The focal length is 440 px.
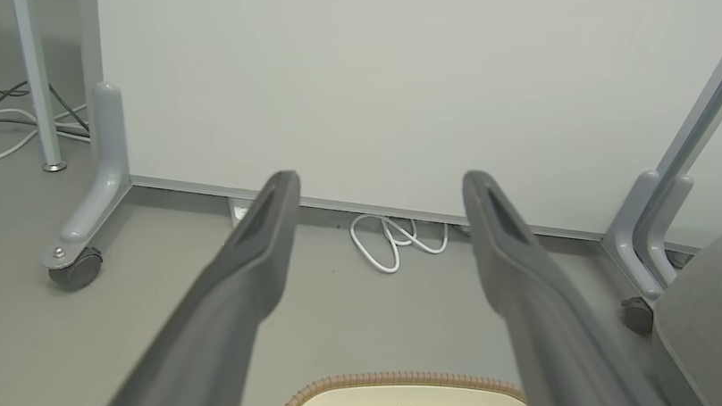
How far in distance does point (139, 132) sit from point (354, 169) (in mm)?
352

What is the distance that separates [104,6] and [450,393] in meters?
0.67

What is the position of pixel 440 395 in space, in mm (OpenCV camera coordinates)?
(86, 203, 480)

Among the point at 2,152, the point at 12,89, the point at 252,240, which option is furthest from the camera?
the point at 12,89

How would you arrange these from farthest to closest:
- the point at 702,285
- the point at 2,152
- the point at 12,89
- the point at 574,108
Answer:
the point at 12,89
the point at 2,152
the point at 574,108
the point at 702,285

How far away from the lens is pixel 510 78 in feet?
2.18

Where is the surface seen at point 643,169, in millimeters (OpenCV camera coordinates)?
(532, -62, 778)

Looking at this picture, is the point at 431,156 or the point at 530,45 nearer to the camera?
the point at 530,45

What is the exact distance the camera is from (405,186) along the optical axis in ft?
2.60

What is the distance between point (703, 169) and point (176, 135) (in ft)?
3.15

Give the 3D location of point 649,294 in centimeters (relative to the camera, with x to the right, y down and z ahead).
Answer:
(52.7, 17.0, 77.6)

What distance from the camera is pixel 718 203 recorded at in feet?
2.72

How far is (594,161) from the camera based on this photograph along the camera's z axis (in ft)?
2.51

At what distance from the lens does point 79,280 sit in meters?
0.66

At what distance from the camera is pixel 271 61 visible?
64.8 cm

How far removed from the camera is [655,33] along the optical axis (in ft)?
2.03

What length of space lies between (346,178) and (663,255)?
0.65 m

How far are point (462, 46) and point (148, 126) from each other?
1.679 feet

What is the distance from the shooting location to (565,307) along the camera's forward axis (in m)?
0.06

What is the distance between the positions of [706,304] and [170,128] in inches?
32.20

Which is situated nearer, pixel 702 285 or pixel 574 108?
pixel 702 285

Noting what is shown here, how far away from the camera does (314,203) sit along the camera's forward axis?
0.81 metres
